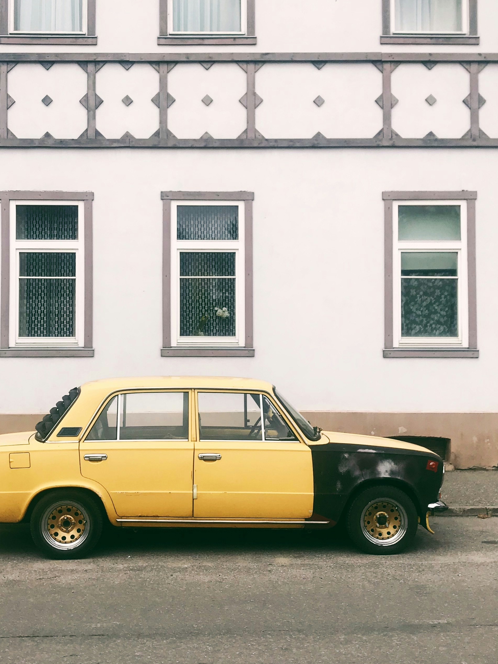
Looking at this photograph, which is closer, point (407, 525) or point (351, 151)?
point (407, 525)

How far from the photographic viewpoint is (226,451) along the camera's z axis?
7533 mm

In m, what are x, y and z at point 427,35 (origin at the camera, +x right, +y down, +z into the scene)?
(2.28, -3.82, 11.84)

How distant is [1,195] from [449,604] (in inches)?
307

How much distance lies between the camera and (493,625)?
18.6 feet

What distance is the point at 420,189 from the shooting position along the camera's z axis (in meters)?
11.9

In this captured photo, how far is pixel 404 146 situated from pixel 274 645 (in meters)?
8.04

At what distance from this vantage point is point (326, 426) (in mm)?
11573

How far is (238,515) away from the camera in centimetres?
752

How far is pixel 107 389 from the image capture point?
25.4ft

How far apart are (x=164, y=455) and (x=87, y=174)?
524 centimetres

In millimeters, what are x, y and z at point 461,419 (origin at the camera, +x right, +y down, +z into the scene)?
(2679, 1105, 11652)

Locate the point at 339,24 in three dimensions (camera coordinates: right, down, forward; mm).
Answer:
(1161, -3966, 11797)

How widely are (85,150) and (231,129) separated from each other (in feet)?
6.22

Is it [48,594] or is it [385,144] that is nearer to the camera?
[48,594]

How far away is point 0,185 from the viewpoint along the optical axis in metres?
11.5

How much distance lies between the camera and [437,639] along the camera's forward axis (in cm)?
536

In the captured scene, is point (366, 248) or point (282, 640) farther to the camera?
point (366, 248)

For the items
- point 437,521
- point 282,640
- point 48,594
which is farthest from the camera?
point 437,521

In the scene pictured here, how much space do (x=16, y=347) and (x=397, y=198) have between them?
5.24 meters

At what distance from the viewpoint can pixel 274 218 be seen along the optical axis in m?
11.7

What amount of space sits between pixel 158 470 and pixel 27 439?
1.19 metres

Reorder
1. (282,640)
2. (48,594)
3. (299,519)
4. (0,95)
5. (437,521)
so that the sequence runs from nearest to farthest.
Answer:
(282,640), (48,594), (299,519), (437,521), (0,95)
